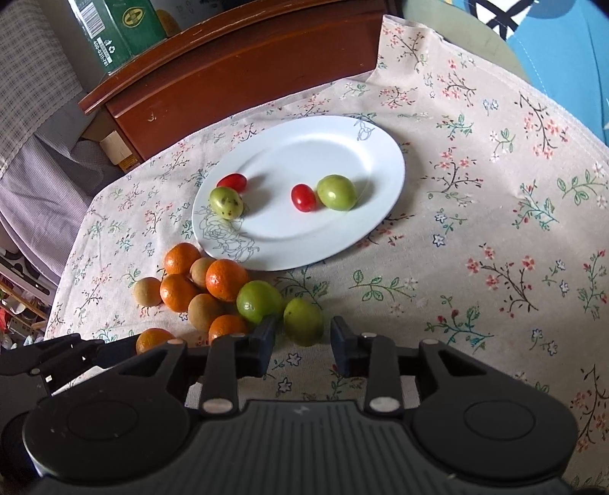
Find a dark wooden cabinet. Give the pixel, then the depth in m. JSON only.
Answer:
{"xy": [243, 64], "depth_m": 0.315}

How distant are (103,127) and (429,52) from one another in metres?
0.69

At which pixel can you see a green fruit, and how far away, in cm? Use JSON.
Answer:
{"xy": [303, 321], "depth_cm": 14.3}

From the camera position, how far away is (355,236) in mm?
196

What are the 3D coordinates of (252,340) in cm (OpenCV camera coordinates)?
(-1.8, 3.3, 10.5)

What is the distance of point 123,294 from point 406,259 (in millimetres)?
275

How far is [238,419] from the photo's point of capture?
0.171 feet

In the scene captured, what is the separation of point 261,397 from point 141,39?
0.42 metres

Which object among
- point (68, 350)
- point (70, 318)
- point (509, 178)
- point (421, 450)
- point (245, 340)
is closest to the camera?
point (421, 450)

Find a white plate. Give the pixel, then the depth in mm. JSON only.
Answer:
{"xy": [342, 152], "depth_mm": 269}

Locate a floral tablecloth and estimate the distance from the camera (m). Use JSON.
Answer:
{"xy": [495, 228], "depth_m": 0.176}

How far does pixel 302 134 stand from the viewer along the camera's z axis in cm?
30.0

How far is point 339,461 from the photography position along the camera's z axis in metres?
0.04

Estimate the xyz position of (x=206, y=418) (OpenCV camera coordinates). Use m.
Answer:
(-0.021, 0.036, 0.053)

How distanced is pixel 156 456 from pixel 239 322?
0.14 meters

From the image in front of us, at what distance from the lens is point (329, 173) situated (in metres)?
0.26

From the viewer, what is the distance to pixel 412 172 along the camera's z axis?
0.23 metres

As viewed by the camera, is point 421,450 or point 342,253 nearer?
point 421,450

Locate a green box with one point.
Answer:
[117, 27]

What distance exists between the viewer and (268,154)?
30.3 cm

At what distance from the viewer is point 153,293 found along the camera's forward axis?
0.22 metres

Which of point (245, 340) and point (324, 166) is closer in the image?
point (245, 340)
